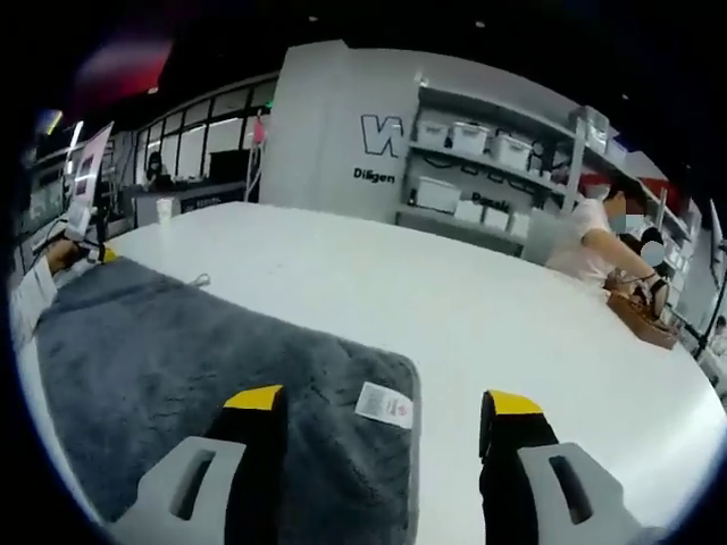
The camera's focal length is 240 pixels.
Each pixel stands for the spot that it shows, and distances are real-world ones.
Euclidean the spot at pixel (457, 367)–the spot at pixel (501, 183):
2.54 m
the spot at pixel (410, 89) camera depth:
1.93 m
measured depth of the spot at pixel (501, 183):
2.16 m
